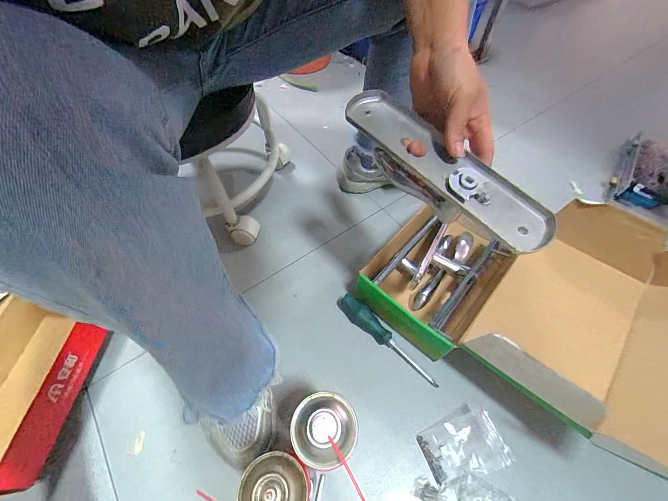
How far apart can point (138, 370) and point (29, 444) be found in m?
0.13

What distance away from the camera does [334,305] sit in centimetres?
53.4

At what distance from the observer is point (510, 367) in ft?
1.12

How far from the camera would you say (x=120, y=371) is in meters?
0.46

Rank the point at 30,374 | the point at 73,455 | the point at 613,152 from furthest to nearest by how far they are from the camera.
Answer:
the point at 613,152
the point at 30,374
the point at 73,455

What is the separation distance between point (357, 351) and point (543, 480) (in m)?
0.29

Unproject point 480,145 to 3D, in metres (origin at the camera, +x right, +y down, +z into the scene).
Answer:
(0.137, -0.098, 0.285)

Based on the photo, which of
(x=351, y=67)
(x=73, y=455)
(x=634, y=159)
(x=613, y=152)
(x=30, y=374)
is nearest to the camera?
(x=73, y=455)

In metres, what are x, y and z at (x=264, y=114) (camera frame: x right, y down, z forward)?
(-0.148, -0.287, 0.642)

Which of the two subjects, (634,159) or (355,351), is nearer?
(355,351)

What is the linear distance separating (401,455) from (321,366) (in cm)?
16.1

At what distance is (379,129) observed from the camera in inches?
12.20

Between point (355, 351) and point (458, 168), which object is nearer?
point (458, 168)

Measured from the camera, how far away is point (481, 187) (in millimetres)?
272

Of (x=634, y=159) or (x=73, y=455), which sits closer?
(x=73, y=455)

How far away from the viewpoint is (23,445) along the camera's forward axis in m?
0.36

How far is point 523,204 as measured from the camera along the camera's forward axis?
0.27m

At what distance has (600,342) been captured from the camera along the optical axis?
1.369 ft

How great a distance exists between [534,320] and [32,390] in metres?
0.79

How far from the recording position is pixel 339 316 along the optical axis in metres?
0.53

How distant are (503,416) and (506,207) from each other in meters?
0.33

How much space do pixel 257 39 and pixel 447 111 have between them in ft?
0.92

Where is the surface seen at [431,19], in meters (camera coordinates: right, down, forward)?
(0.088, -0.208, 0.274)
